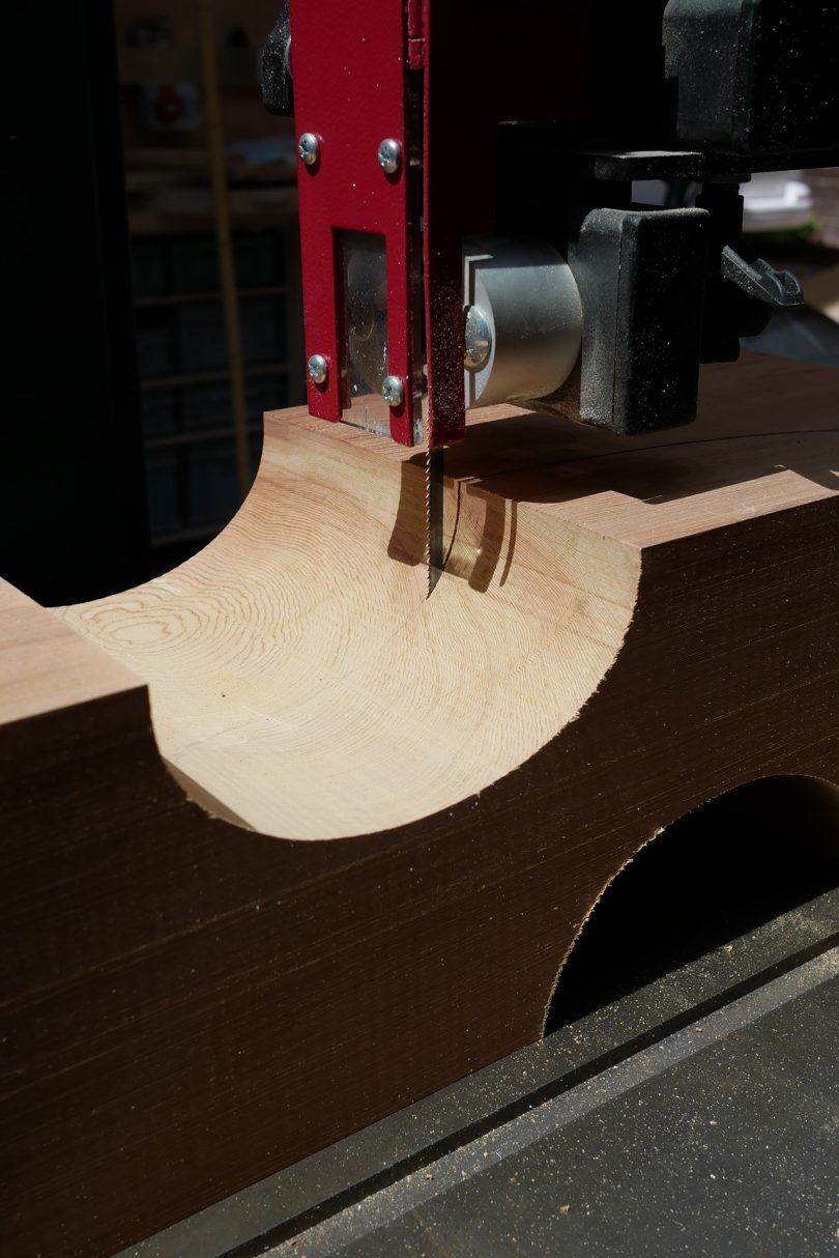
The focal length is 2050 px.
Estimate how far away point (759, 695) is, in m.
0.84
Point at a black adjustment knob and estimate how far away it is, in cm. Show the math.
Location: (761, 280)
Edge pixels: (721, 259), (803, 301)
Apparent span = √((803 - 721)² + (301 - 259)²) = 92 px
Physical span ≈ 3.6 cm
Distance = focal length · physical span / apparent span = 2050 · 3.6 / 92 = 80.2 cm
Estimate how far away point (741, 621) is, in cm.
80.9
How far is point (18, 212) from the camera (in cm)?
111.9
